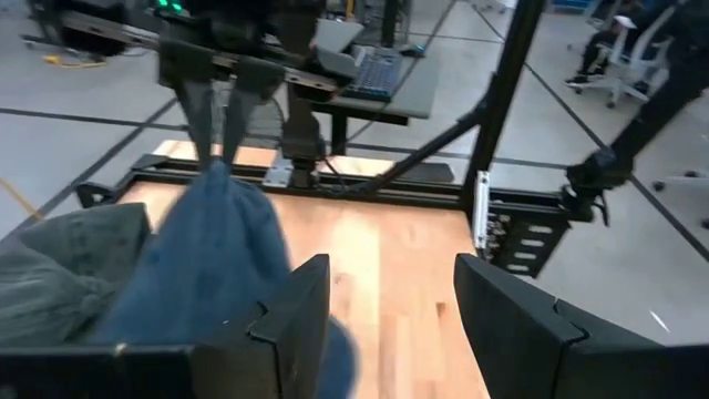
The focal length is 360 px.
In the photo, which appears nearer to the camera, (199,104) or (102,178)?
(199,104)

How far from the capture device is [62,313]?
10.50 inches

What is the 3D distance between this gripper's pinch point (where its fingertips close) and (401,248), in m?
0.58

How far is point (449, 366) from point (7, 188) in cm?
262.4

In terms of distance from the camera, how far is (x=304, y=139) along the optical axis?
0.72 meters

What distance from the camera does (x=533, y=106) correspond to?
352.3 cm

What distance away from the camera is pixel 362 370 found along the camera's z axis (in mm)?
488

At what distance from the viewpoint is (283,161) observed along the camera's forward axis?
2.795 ft

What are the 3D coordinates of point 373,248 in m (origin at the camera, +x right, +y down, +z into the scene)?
(0.031, 0.086, 0.678)

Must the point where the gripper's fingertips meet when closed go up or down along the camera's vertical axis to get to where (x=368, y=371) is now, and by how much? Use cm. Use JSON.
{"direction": "down", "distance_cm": 21.1}

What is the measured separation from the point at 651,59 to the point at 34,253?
490.0 centimetres

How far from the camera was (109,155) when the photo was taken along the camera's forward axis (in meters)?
2.34

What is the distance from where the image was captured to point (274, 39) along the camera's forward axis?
0.809 ft

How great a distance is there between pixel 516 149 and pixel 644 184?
0.91 metres

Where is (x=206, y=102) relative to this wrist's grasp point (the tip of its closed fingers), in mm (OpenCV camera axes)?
(-105, -83, 116)

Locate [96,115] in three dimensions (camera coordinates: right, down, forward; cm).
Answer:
(-199.7, -67.0, 271.9)

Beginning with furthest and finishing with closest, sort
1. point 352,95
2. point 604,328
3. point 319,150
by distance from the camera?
point 352,95 → point 319,150 → point 604,328

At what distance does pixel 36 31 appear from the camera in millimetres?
3906

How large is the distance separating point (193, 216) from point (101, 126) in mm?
3061

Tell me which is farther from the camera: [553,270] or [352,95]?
[553,270]

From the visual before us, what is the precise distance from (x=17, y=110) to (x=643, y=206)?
14.910 feet

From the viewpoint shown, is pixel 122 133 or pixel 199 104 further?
pixel 122 133

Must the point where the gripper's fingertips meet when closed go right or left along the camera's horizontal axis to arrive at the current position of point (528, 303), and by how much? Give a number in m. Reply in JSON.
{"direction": "right", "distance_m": 0.024}

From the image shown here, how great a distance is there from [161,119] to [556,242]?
2880 mm

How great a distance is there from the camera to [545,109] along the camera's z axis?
3.50 m

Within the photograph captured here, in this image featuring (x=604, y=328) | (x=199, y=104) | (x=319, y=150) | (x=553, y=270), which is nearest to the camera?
(x=604, y=328)

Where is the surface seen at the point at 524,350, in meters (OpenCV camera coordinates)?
(0.032, 0.029, 0.069)
